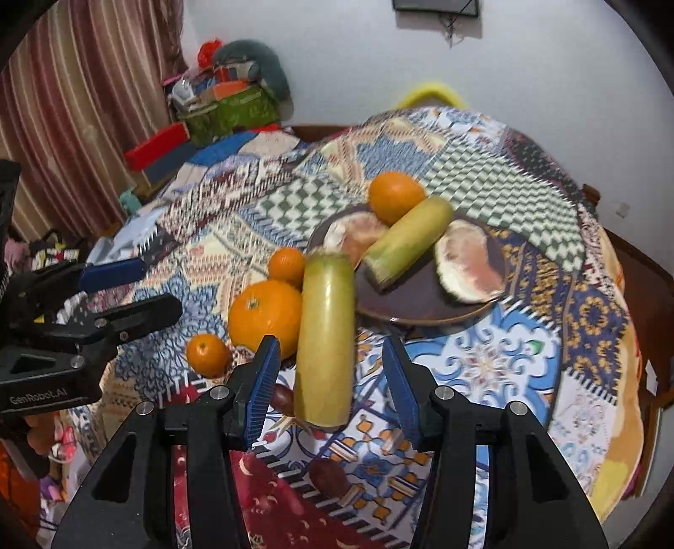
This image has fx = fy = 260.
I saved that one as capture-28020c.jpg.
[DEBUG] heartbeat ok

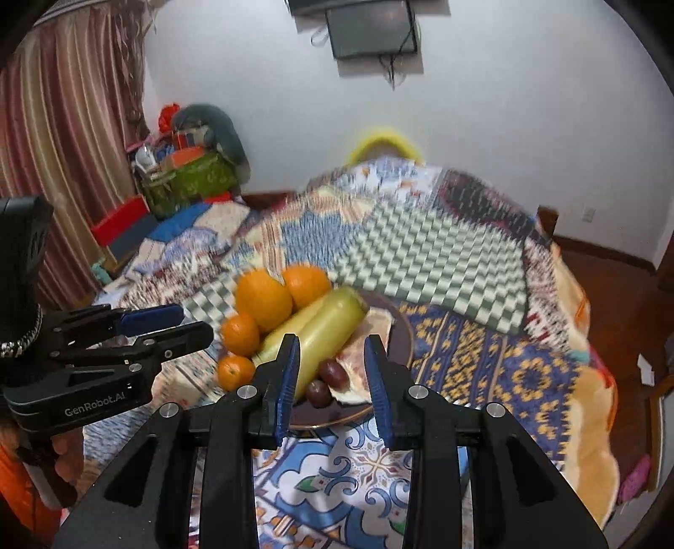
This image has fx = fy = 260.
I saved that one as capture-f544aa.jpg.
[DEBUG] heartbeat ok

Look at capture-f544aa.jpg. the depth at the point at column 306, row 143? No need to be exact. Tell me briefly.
133cm, roughly.
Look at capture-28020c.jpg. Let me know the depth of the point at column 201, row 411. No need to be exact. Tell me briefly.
About 6cm from the camera.
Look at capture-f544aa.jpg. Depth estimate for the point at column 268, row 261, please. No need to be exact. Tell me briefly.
Maybe 37cm.
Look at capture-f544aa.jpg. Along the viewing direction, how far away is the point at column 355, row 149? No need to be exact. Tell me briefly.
About 127cm.
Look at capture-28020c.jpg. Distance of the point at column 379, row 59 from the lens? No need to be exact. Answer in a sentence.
The point at column 379, row 59 sits about 96cm away.
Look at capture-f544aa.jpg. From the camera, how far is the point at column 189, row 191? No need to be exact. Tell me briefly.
130cm, roughly.
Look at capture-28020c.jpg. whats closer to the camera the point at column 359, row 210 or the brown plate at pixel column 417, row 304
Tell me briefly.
The brown plate at pixel column 417, row 304, it seems.
